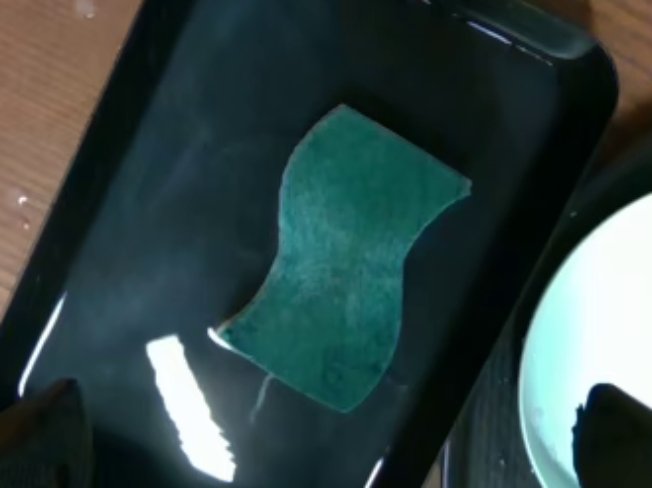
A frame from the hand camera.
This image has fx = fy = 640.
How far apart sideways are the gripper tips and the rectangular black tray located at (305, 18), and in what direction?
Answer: left: 1.3 cm
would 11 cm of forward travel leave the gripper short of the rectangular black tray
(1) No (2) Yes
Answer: 2
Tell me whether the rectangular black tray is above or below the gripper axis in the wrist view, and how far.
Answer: up: 1.4 cm
